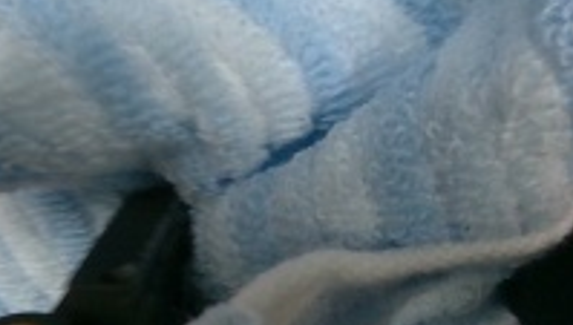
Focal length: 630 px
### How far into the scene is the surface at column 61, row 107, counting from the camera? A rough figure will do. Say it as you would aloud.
Eight centimetres

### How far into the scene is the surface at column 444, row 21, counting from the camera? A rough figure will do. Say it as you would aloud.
Eight centimetres

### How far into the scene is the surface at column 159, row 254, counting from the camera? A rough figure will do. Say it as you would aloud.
Eight centimetres

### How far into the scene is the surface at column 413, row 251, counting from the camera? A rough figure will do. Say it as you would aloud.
Eight centimetres

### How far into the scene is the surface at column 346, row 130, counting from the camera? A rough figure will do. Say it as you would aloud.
Eight centimetres

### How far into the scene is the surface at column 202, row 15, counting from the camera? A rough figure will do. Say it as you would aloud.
Eight centimetres

